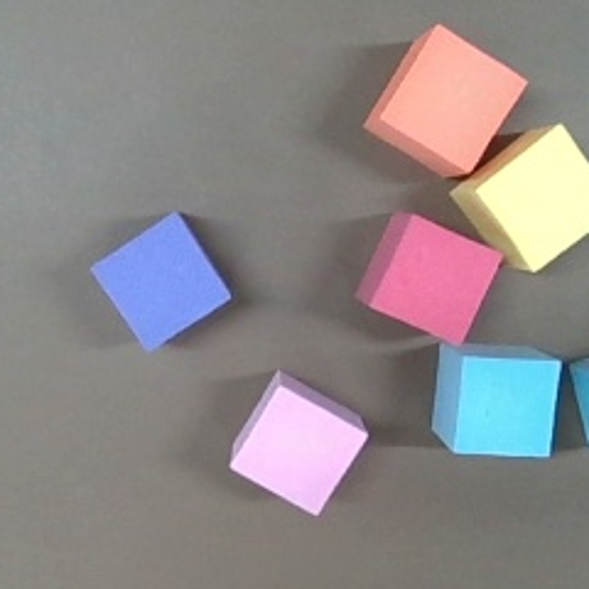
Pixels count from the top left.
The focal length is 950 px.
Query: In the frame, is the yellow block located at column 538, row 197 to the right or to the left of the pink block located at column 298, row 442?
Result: Right
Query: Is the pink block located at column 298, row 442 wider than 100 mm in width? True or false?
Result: False
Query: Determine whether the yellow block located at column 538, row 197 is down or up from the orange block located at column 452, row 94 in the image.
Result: Down
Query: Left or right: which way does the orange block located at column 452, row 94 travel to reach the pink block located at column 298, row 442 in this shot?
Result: Left
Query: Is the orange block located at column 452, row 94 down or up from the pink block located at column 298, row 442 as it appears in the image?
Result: Up
